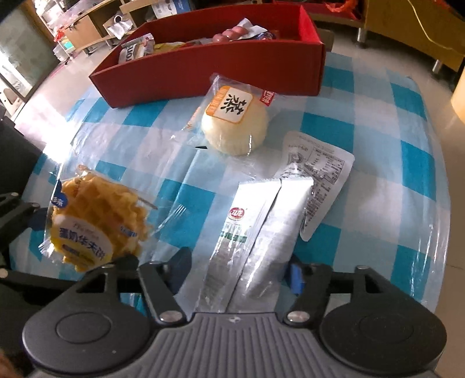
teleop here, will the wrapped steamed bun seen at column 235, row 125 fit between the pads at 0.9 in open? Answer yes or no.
No
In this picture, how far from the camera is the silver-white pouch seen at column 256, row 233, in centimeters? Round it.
Roughly 13 cm
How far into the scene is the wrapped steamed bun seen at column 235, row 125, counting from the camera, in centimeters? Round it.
Roughly 16 cm
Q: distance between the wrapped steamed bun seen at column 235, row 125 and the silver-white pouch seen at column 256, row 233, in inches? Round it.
Roughly 3 in
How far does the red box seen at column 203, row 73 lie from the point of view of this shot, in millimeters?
Roughly 199 mm
